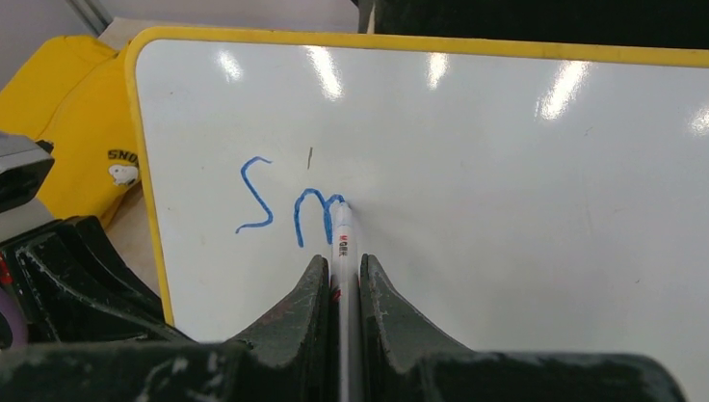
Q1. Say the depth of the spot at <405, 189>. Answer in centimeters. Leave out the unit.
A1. 19.6

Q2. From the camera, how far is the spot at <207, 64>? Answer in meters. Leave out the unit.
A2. 0.203

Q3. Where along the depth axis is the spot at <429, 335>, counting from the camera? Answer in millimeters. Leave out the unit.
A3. 79

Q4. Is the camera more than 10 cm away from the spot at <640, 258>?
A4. yes

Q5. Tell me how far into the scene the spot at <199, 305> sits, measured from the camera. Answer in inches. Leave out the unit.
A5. 10.3

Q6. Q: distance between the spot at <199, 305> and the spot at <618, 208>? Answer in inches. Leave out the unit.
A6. 9.3

